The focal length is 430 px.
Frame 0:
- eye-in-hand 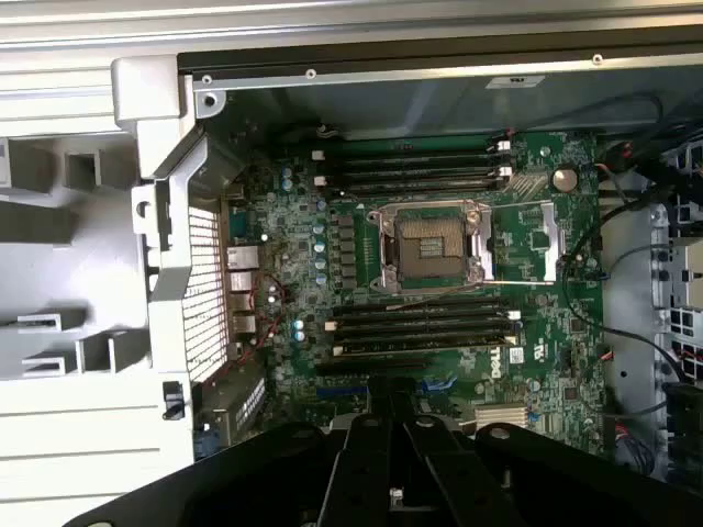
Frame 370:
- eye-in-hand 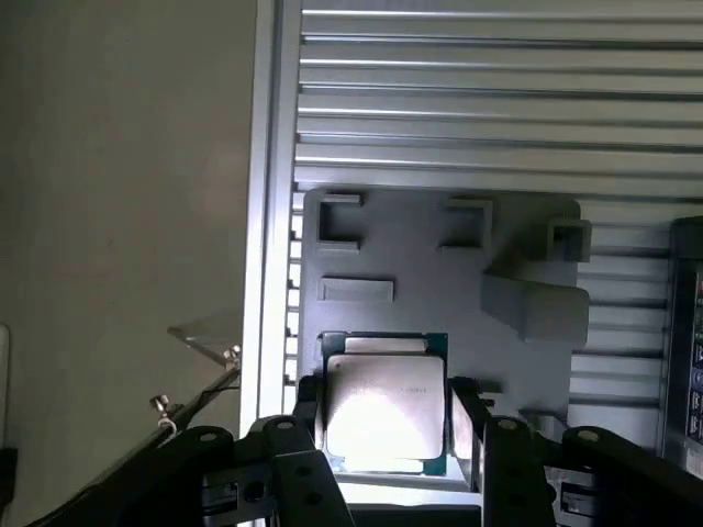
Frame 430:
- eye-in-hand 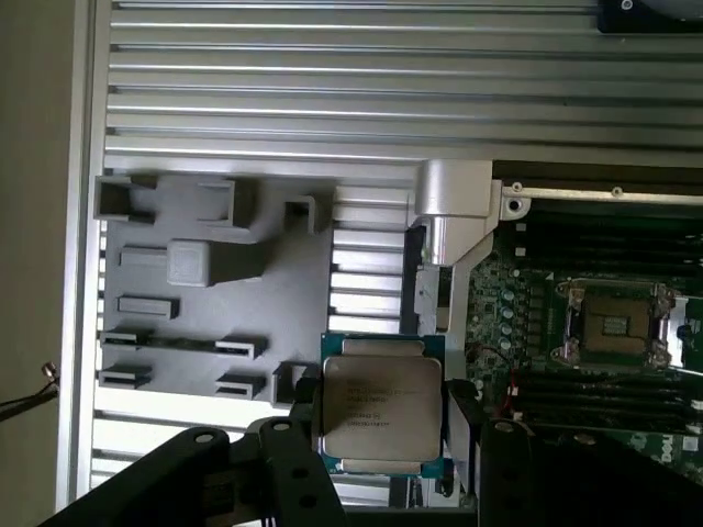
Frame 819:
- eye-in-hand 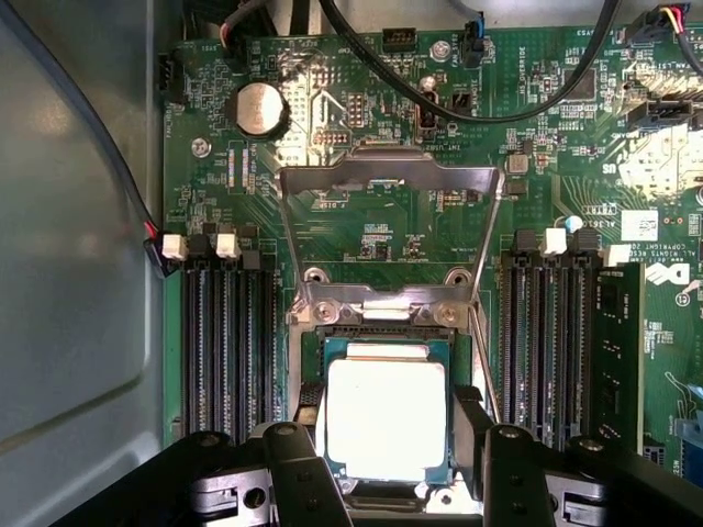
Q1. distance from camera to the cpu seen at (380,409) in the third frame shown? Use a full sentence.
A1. The cpu seen at (380,409) in the third frame shown has a depth from the camera of 0.140 meters.

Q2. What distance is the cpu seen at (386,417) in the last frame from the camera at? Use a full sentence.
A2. The cpu seen at (386,417) in the last frame has a depth from the camera of 0.147 meters.

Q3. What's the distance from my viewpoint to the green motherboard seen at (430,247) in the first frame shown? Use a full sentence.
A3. The camera is separated from the green motherboard seen at (430,247) in the first frame shown by 0.354 meters.

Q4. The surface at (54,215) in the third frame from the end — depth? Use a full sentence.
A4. Relative to the camera, the surface at (54,215) in the third frame from the end sits at a depth of 1.249 meters.

